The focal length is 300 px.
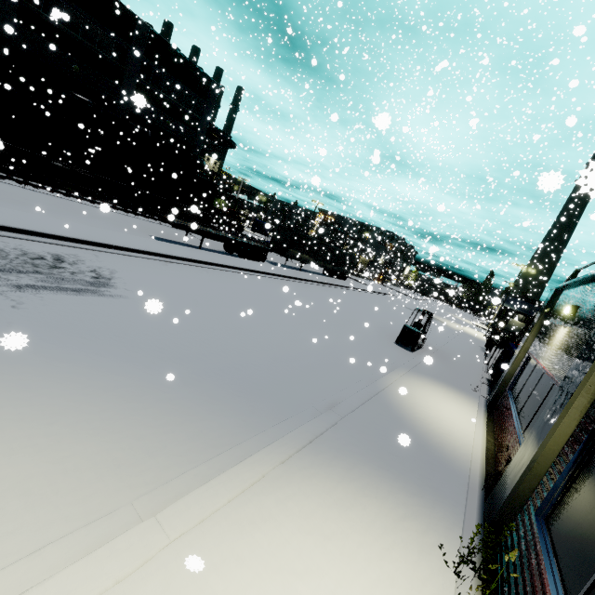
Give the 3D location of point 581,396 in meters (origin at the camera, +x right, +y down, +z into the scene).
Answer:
(4.12, 1.44, 4.32)

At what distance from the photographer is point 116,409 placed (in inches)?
181

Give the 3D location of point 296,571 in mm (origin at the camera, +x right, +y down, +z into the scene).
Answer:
(-15, 2890, 3141)

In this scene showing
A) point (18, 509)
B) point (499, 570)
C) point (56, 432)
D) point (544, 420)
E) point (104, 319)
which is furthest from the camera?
point (104, 319)

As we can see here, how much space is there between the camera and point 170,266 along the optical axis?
13789mm

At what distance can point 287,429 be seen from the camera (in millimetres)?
5637

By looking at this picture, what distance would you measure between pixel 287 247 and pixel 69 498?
26869mm

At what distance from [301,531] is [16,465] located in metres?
3.33

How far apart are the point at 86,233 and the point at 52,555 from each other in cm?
1297

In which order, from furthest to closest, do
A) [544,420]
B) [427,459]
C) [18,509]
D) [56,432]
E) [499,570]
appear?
[427,459], [544,420], [499,570], [56,432], [18,509]

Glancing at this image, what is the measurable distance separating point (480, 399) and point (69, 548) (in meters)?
13.5

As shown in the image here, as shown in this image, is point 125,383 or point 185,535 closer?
point 185,535

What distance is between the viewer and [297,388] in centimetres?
745

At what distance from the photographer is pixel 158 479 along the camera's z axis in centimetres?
380

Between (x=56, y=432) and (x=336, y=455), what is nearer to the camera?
(x=56, y=432)

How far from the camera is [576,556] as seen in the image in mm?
3164

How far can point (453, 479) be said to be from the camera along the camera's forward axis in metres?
5.80

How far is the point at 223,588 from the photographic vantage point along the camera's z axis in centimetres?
274

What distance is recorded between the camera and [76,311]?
6.88 m

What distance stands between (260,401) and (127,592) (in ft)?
12.7

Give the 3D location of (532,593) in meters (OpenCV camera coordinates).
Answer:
(2.60, 3.29, 3.30)

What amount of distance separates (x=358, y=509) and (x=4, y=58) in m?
33.0

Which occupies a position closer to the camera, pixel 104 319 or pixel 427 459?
pixel 427 459
